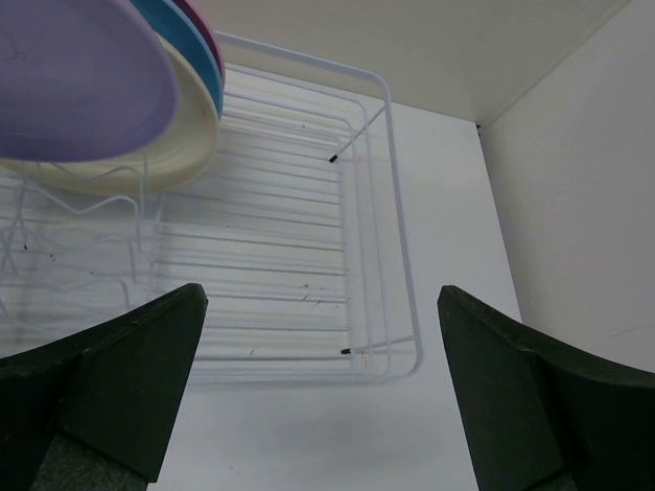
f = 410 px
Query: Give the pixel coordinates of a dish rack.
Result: [307, 225]
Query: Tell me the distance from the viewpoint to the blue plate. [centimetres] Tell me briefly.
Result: The range from the camera to the blue plate is 29.3 centimeters.
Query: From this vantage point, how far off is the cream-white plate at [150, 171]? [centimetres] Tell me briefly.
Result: The cream-white plate at [150, 171] appears at a camera distance of 37.3 centimeters.
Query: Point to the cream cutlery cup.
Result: I don't see the cream cutlery cup anywhere in the frame.
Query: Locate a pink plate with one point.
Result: [194, 15]
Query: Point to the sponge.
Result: I can't see the sponge here.
